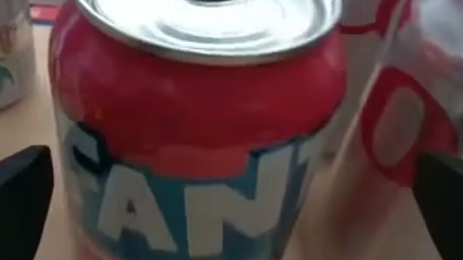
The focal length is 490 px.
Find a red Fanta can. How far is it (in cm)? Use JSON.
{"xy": [194, 123], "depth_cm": 8.6}
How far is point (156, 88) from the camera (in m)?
0.085
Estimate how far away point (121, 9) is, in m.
0.091
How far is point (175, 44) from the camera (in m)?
0.083
